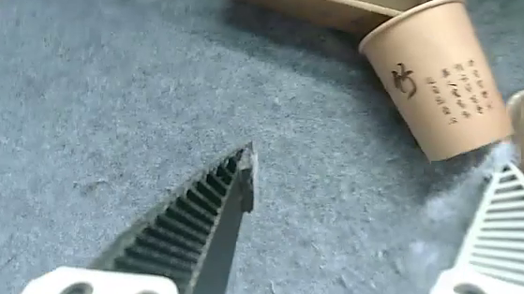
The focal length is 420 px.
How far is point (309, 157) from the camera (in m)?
0.312
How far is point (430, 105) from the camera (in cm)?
24.6
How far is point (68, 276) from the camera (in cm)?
7.7
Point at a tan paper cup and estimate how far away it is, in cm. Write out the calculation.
Pixel: (426, 54)
Edge pixels: (406, 11), (461, 152)
Apparent span = √((461 − 406)² + (152 − 11)²) = 151 px
True span ≈ 8.6 cm
Depth = focal length × true span / apparent span = 420 × 8.6 / 151 = 23.9 cm
